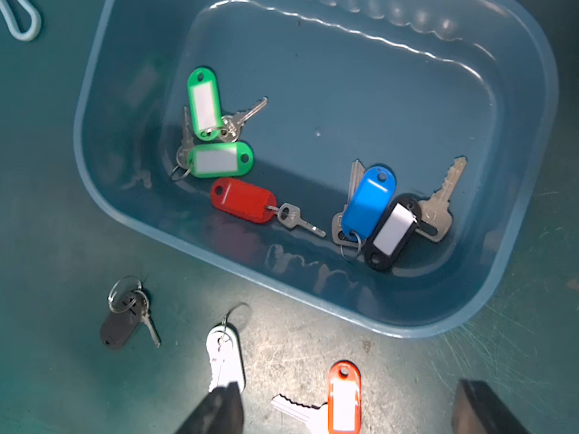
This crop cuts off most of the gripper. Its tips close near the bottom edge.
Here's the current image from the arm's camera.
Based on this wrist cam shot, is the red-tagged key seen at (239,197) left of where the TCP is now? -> yes
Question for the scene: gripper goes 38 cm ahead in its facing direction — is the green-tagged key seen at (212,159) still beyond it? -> no
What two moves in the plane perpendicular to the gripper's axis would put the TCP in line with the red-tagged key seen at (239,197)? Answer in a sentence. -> It's 7.4 cm to the left and 2.8 cm down in the gripper's frame.
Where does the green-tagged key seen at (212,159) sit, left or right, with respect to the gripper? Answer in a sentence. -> Relative to my fingers, the green-tagged key seen at (212,159) is on my left.
